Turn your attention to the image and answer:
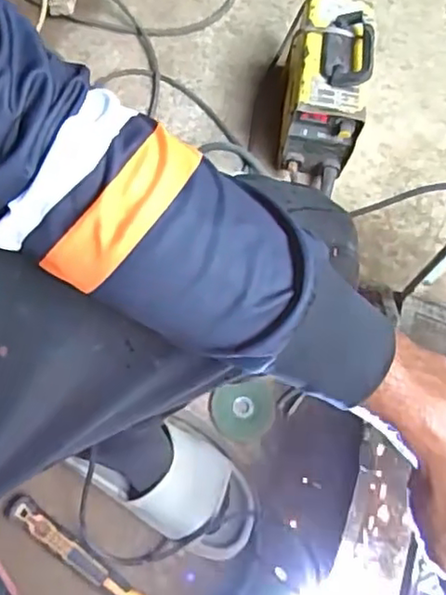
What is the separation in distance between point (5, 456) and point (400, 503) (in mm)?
633

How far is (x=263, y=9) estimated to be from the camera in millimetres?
1141

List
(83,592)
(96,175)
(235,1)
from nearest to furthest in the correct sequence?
(96,175) < (83,592) < (235,1)

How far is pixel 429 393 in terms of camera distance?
1.042 feet

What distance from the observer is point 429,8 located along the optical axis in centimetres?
116.5

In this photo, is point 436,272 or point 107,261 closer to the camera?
point 107,261

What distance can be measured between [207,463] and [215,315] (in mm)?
521

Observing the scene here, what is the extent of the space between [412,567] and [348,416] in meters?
0.317

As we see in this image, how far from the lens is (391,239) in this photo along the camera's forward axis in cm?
100.9

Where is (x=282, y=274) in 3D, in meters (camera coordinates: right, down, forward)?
(0.029, -0.012, 0.313)

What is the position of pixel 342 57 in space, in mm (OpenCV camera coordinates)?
(174, -351, 887)

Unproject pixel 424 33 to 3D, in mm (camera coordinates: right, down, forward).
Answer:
(383, -503, 1157)

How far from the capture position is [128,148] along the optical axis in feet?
0.963

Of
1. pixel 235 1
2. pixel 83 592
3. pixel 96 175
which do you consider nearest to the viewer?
pixel 96 175

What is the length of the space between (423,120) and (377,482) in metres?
0.610

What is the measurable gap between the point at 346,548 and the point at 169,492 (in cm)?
23.4

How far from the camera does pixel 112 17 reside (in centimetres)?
110.2

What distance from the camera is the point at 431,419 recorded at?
0.314 meters

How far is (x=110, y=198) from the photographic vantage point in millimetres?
292

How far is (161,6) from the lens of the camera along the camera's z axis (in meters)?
1.128

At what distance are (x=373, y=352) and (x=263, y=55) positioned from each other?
895 millimetres

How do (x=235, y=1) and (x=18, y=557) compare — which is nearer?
(x=18, y=557)
